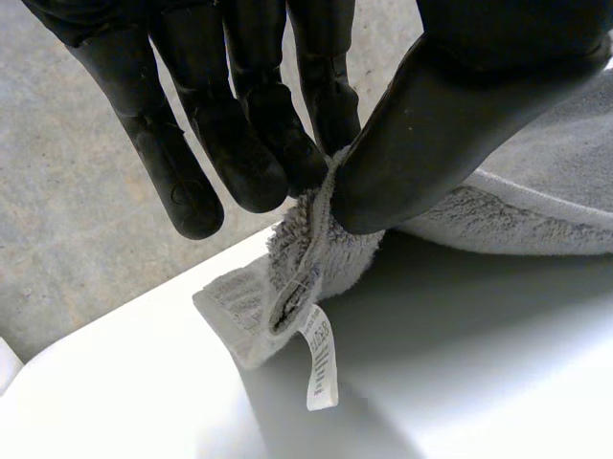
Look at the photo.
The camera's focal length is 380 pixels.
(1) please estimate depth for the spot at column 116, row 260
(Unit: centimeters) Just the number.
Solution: 57.1
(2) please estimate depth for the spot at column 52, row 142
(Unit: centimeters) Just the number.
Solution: 51.9
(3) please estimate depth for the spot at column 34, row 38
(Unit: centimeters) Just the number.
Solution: 49.5
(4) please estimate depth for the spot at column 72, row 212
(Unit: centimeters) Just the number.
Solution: 54.0
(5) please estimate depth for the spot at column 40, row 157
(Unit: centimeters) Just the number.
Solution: 51.6
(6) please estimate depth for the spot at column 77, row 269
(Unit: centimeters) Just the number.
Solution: 55.3
